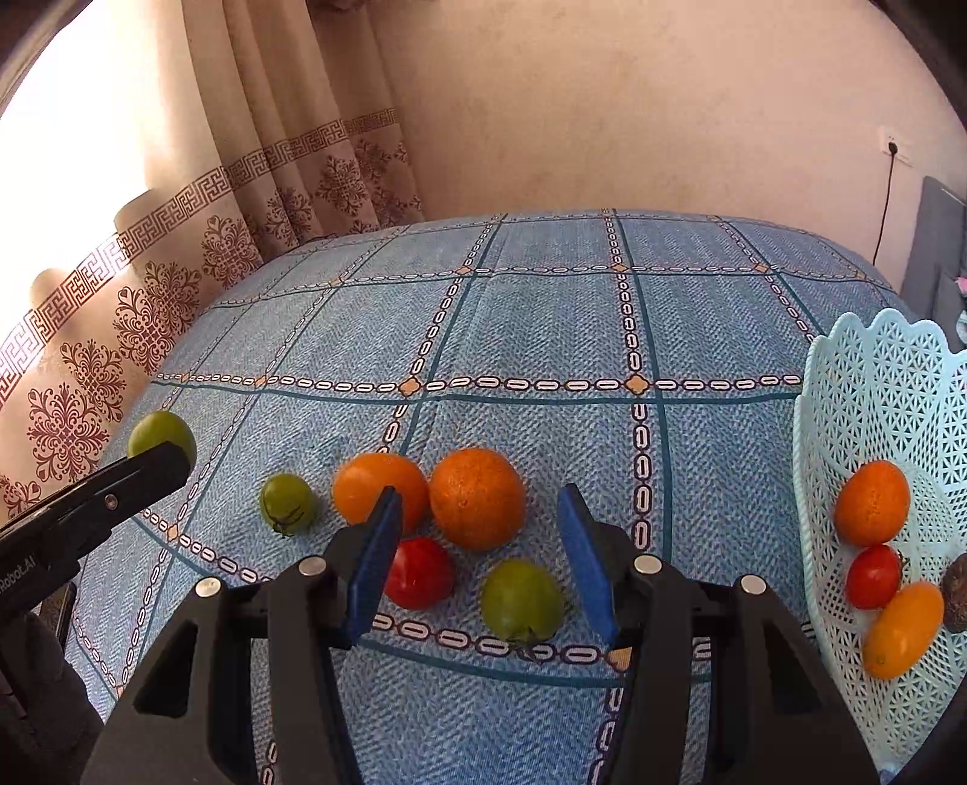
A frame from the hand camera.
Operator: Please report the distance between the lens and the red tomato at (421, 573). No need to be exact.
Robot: 12 cm
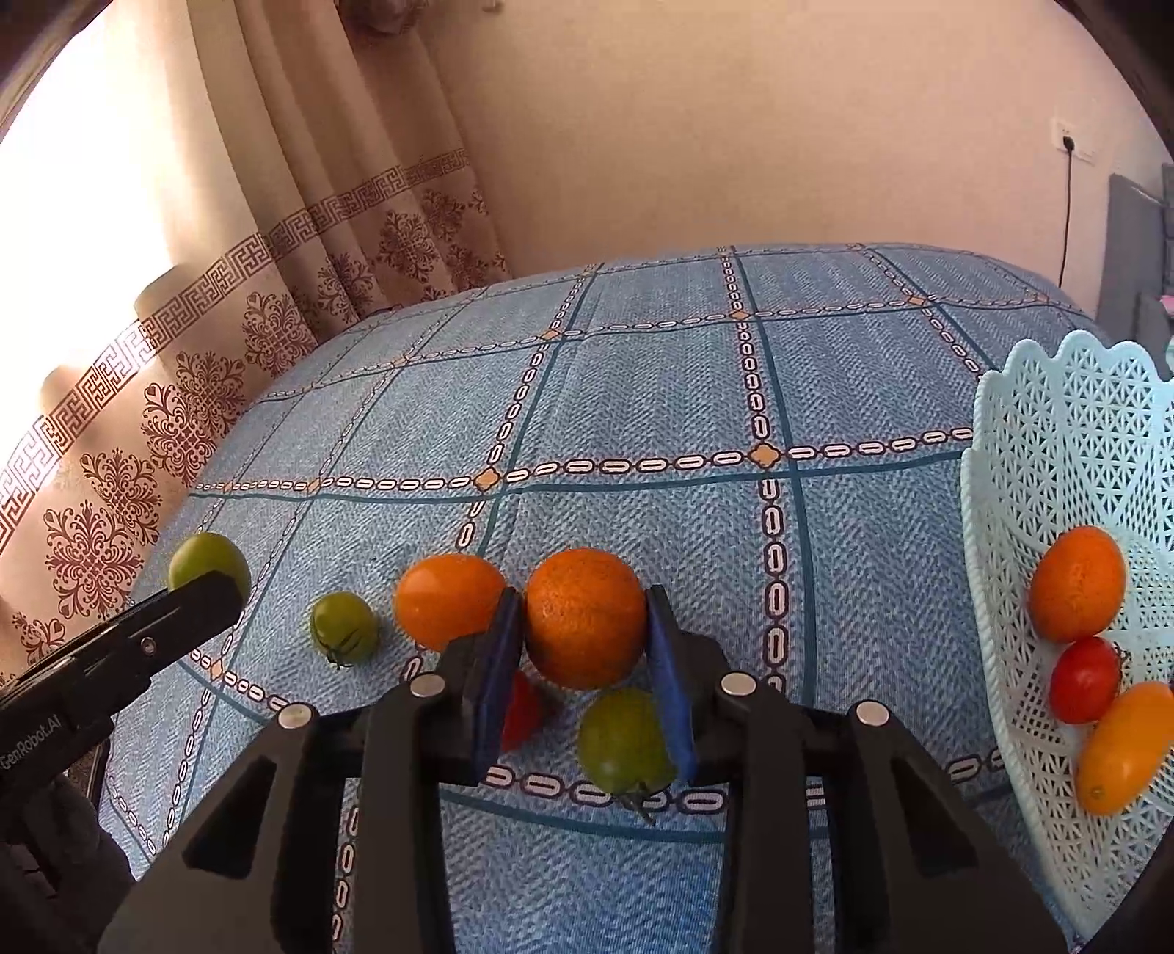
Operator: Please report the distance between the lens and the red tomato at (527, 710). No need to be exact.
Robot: 12 cm
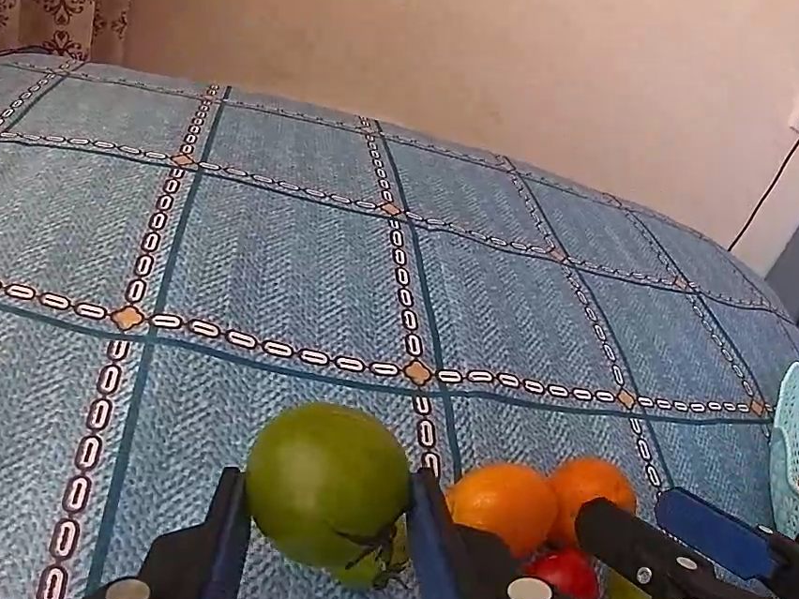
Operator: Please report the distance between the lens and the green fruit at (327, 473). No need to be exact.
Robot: 11 cm
